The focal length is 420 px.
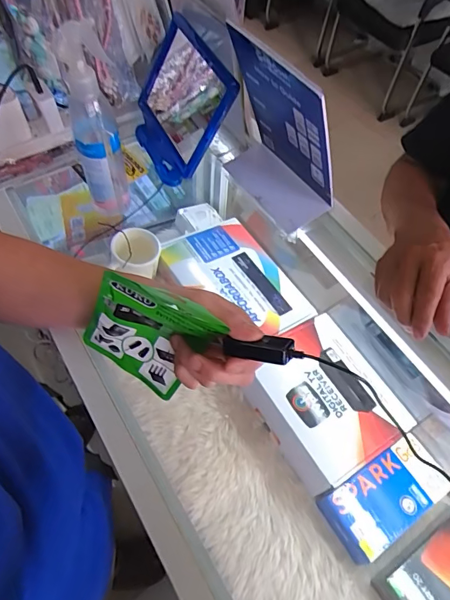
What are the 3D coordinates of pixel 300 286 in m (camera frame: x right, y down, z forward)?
(0.135, -0.024, 0.756)

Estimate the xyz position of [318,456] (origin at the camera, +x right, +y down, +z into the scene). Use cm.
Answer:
(12.9, 21.6, 58.5)

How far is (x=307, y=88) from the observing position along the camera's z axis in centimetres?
39.5

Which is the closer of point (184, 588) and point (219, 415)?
point (184, 588)

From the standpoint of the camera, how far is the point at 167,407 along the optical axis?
2.097 feet

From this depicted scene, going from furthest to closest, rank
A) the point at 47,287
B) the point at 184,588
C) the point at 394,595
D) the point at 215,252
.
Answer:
the point at 215,252, the point at 394,595, the point at 47,287, the point at 184,588

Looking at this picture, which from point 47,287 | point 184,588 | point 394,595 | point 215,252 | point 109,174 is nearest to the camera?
point 184,588

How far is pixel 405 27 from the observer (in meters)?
1.951

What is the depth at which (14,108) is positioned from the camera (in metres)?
0.532

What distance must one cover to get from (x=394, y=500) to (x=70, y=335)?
0.499 meters

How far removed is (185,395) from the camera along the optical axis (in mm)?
660

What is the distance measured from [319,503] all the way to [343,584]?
0.098 meters

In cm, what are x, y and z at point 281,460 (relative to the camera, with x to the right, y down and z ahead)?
(8.4, 23.9, 63.1)

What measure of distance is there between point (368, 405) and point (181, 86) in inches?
22.04

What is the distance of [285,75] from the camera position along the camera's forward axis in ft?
1.371

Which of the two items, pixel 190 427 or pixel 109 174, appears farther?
pixel 190 427

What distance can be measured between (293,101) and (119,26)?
0.995ft

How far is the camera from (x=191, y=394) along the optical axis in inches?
26.08

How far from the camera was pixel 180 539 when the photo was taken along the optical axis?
366mm

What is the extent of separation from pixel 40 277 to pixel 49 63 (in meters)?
0.344

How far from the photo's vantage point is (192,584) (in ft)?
1.149

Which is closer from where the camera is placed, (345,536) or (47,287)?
(47,287)

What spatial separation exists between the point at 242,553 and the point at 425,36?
256.4 cm
